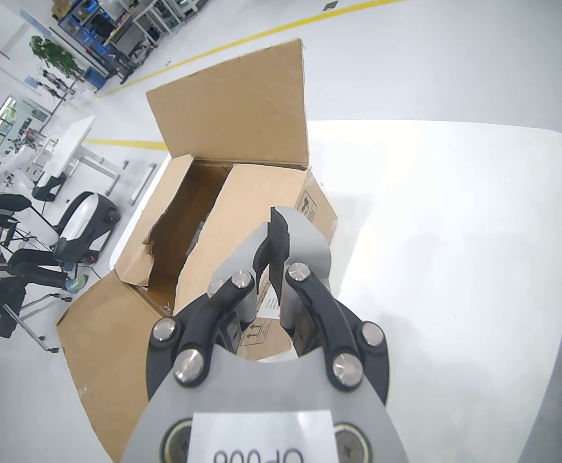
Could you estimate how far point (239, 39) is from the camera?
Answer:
Depth: 2.229m.
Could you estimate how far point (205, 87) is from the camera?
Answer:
Depth: 0.263m.
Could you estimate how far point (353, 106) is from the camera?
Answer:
Depth: 1.231m.
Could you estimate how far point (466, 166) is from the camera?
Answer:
Depth: 0.297m.
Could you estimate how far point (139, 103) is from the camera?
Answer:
Depth: 2.807m.
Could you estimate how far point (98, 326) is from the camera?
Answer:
Depth: 0.276m.
